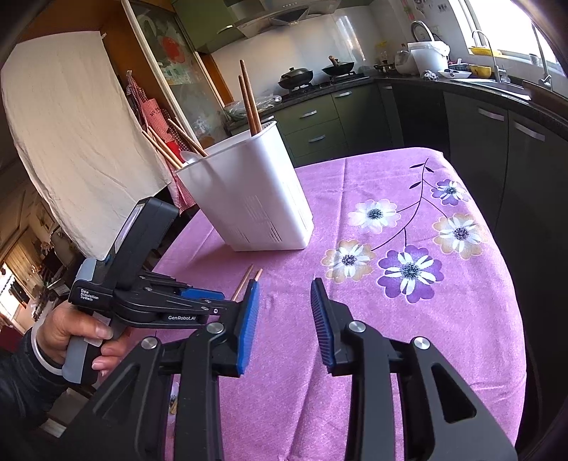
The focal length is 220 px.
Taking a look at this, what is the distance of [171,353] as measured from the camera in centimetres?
6.6

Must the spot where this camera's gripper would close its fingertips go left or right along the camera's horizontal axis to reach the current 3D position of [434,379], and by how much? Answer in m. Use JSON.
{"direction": "right", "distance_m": 0.047}

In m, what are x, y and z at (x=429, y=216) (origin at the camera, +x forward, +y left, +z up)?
(0.233, -0.189, 0.023)

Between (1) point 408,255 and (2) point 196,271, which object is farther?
(2) point 196,271

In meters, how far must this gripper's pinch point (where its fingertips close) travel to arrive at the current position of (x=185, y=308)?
0.09

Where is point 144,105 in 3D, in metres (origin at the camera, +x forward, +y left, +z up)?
(0.971, 0.847, 0.794)

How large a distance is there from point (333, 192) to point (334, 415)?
32.2 cm

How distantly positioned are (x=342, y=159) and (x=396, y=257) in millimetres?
303

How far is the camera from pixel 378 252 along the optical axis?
0.23 m

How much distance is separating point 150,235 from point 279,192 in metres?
0.14

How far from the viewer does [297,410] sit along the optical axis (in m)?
0.14

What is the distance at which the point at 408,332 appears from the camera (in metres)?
0.15

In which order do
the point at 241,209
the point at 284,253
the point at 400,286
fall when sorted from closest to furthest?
the point at 400,286, the point at 241,209, the point at 284,253

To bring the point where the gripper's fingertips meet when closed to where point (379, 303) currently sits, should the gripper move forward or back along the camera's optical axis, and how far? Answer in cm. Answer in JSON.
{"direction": "forward", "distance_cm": 5.7}

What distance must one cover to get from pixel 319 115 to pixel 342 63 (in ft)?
1.82

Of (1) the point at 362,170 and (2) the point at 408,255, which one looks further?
(1) the point at 362,170

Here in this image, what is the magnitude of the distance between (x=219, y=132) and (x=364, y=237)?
1.61m

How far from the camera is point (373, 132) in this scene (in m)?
1.56

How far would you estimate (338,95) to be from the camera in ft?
4.60

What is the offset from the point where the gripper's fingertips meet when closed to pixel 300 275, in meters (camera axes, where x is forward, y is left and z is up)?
(0.126, -0.021, -0.012)

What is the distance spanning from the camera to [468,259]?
0.17 meters

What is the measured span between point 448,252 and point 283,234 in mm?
200

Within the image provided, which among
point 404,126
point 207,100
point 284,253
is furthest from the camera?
point 207,100

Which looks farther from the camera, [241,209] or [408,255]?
[241,209]

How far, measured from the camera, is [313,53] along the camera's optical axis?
61.43 inches

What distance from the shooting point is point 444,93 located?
1.946ft

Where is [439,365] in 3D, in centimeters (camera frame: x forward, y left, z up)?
(5.0, -5.4, -4.5)
